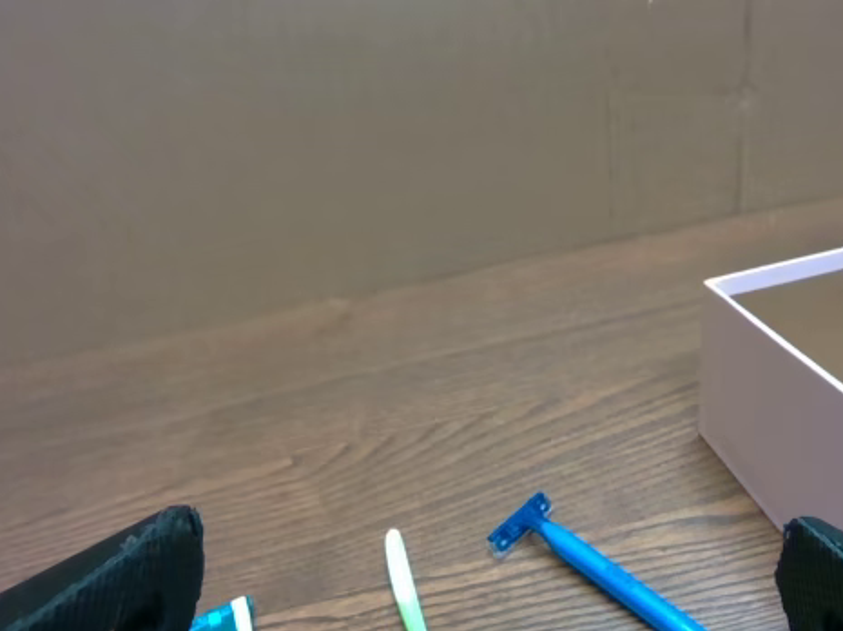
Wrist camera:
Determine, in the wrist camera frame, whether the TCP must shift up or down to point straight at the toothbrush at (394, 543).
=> down
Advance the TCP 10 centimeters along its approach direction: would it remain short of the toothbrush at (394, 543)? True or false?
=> True.
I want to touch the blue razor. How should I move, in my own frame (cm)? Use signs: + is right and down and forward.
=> (+7.3, +14.6, +9.6)
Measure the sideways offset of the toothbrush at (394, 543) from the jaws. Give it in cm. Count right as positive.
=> -5.2
